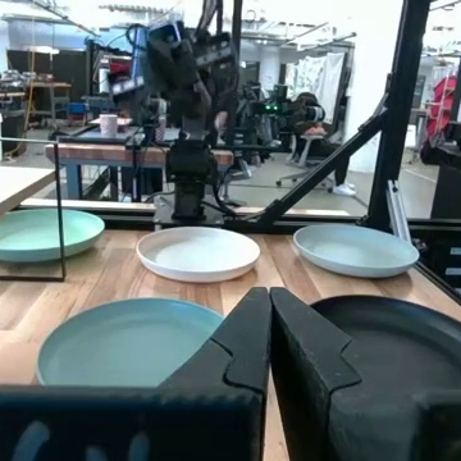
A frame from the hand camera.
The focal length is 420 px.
remaining gripper advance to the black plate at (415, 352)? Roughly is fine. Use a full sentence. Moving straight along its axis, the tool tip reaches the level of the black plate after 0.27 meters.
gripper to the black plate: go left or go right? Use a full sentence. To bring the tool in line with the black plate, nudge it right.
